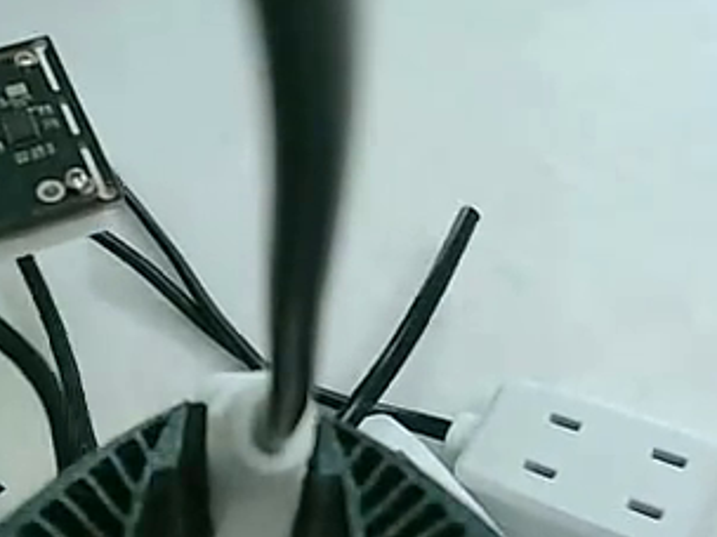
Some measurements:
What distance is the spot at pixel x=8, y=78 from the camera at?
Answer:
Its depth is about 16.5 cm.
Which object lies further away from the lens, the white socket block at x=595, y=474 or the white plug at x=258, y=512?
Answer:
Farther: the white socket block
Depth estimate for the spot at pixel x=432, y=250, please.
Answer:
Depth: 28.1 cm.
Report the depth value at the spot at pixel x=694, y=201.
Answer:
It's roughly 27.0 cm from the lens.
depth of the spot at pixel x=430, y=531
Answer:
Roughly 10.5 cm.
